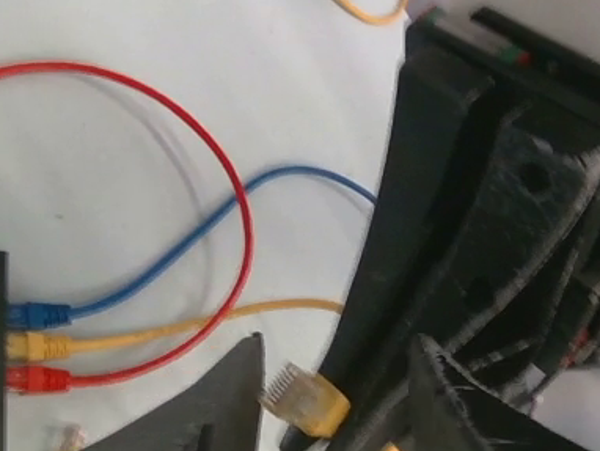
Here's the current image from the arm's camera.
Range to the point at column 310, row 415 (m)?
Roughly 0.159 m
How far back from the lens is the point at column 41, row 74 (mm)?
Roughly 364 mm
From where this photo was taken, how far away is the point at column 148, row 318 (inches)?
Roughly 14.0 in
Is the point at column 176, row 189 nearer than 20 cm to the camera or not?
No
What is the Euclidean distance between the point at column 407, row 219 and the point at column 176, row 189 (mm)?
Roughly 268 mm
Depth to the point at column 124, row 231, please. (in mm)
Roughly 365 mm
